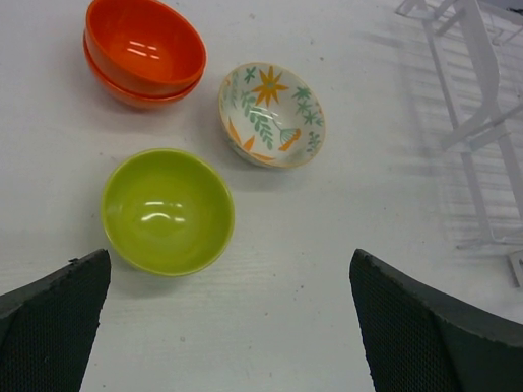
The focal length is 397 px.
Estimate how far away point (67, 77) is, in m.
0.39
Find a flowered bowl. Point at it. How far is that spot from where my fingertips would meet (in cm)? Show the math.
Where the fingertips would meet: pixel (225, 276), depth: about 14.8 cm
Flowered bowl: pixel (271, 115), depth: about 45.6 cm
Ahead = object depth - fingertip depth = 45.6 - 14.8 = 30.8 cm
Right of the fingertips: about 3.6 cm
Down from the fingertips: about -13.4 cm
Straight-line distance = sqrt(ahead^2 + right^2 + down^2) = sqrt(30.8^2 + 3.6^2 + (-13.4)^2) = 33.8 cm
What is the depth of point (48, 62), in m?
0.39
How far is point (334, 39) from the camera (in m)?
0.56
